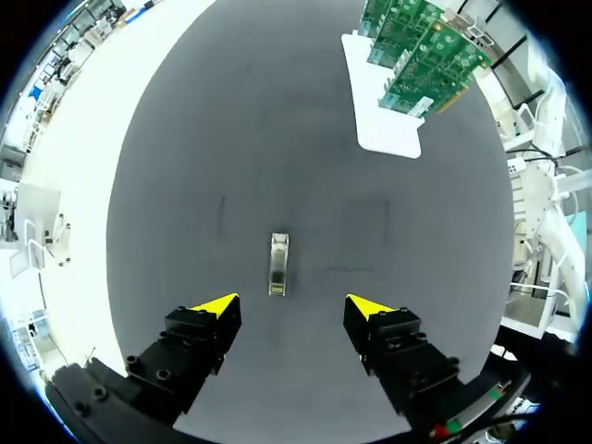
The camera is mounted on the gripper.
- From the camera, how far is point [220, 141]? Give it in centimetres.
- approximately 18.4 cm
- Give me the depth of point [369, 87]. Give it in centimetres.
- approximately 19.0 cm
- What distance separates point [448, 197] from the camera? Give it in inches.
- approximately 7.5 in
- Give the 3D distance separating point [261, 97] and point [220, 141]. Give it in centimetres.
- approximately 7.1 cm
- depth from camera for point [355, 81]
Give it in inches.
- approximately 7.5 in
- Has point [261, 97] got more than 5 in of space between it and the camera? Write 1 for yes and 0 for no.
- 1
